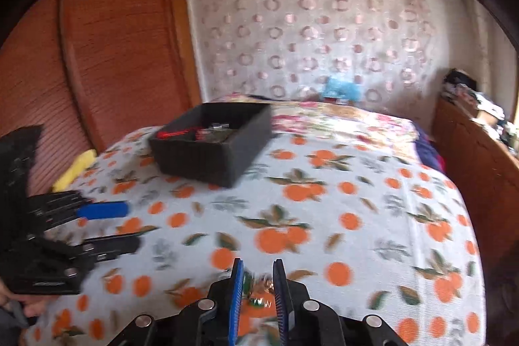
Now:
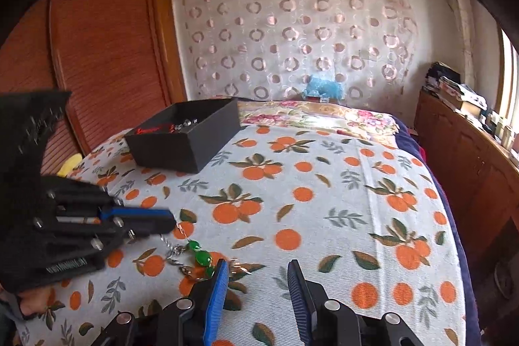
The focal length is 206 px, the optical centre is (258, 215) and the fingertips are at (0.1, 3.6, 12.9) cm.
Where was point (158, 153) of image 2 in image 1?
[188, 163]
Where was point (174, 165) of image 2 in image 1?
[205, 176]
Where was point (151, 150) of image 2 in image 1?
[179, 157]
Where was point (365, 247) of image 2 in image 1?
[409, 281]
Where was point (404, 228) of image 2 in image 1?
[441, 260]
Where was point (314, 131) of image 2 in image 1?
[350, 143]
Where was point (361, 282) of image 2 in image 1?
[405, 318]
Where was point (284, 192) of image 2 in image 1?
[330, 218]
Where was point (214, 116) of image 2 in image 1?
[251, 125]
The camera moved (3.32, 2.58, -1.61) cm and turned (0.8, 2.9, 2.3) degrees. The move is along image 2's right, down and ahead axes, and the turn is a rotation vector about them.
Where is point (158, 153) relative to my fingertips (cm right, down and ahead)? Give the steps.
In image 1: (188, 163)
Lens distortion: too large to triangulate
Depth ≈ 23.3 cm
Right of the camera ≈ -12.8 cm
Down from the camera ≈ -7.9 cm
Offset = (right, down, depth) − fingertips = (-12.8, -7.9, 23.3) − (0.1, 3.6, 12.9) = (-12.9, -11.5, 10.4) cm
Between the fingers? no
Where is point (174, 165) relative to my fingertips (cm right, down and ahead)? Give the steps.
In image 1: (205, 176)
Lens distortion: too large to triangulate
Depth ≈ 24.0 cm
Right of the camera ≈ -10.6 cm
Down from the camera ≈ -6.4 cm
Offset = (right, down, depth) − fingertips = (-10.6, -6.4, 24.0) − (0.1, 3.6, 12.9) = (-10.7, -10.0, 11.1) cm
Between the fingers? no
